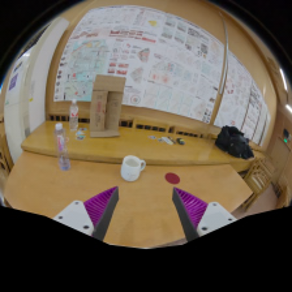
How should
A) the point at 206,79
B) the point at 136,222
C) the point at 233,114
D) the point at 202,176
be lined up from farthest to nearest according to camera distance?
the point at 233,114, the point at 206,79, the point at 202,176, the point at 136,222

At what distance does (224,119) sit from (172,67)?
979 millimetres

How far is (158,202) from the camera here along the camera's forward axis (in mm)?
451

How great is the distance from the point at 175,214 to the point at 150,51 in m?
1.12

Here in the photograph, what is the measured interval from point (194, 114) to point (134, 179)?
949mm

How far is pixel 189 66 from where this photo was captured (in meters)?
0.82

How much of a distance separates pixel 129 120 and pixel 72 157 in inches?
24.45

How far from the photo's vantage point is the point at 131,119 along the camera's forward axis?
3.290ft

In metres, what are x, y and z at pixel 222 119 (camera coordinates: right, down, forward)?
(0.992, -0.343, 1.216)

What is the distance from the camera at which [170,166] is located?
703 mm

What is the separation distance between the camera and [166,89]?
0.91m

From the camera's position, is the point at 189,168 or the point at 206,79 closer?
the point at 189,168

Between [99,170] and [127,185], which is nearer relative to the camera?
[127,185]

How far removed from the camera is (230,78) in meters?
0.94

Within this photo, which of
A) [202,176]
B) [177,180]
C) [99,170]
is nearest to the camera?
[99,170]

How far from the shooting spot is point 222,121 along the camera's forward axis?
4.061 ft

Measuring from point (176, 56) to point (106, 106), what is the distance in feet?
2.50

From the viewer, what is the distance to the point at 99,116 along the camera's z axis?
0.72 m

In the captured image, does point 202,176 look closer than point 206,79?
Yes

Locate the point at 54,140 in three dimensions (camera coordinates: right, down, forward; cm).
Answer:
(-58.6, -3.5, 54.4)

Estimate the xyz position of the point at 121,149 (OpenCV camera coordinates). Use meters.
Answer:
(-0.143, 0.022, 0.662)

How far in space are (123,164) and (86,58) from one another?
2.979ft

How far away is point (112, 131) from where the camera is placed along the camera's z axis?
829 millimetres
